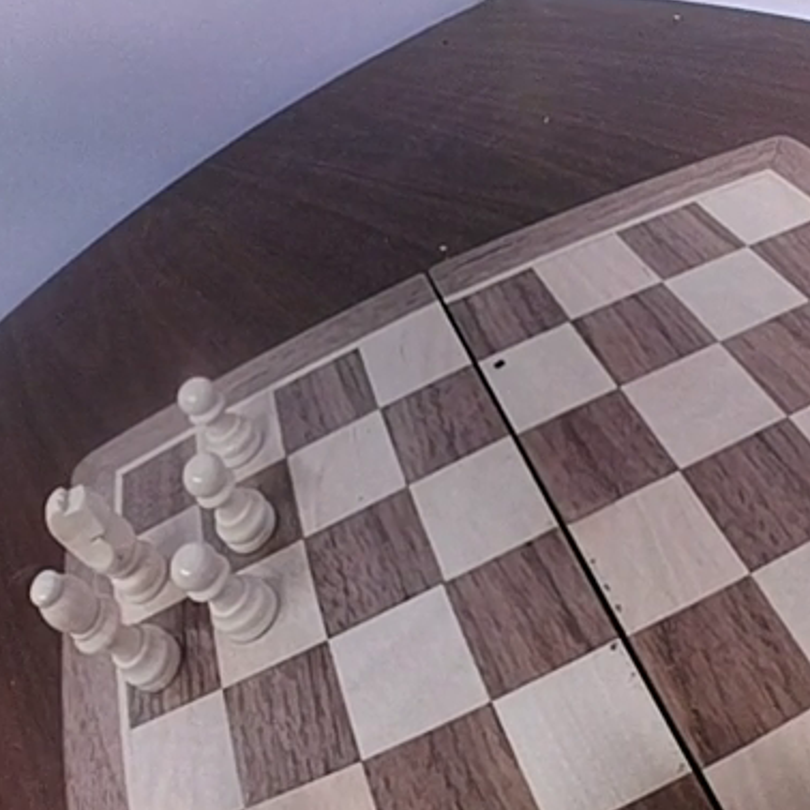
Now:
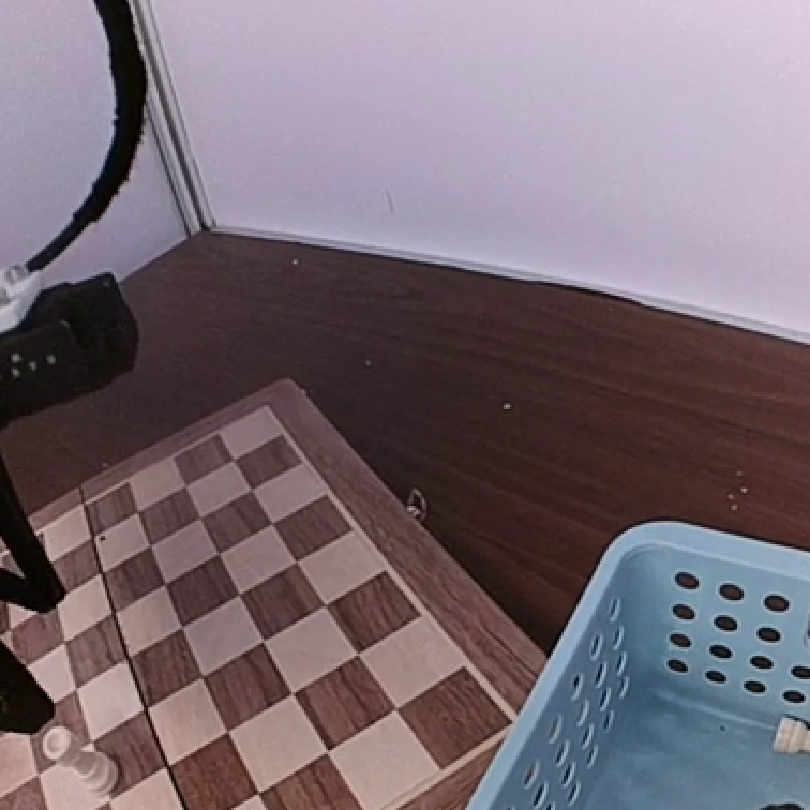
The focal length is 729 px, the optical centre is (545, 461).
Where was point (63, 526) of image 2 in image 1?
[400, 338]
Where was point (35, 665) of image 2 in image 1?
[369, 630]
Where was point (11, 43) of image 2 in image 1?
out of view
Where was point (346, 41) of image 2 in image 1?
out of view
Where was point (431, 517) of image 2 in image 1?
out of view
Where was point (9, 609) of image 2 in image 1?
[297, 495]
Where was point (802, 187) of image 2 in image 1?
out of view
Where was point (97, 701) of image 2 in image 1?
[556, 739]
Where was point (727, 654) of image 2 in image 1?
out of view
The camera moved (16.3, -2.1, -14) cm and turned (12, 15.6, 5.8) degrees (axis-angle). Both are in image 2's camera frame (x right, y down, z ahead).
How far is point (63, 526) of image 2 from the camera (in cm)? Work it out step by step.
Same point in image 1: (400, 338)
Lens distortion: too large to triangulate
Depth ≈ 33.6 cm
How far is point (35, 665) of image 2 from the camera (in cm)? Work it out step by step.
Same point in image 1: (369, 630)
Lens distortion: too large to triangulate
Depth ≈ 26.8 cm
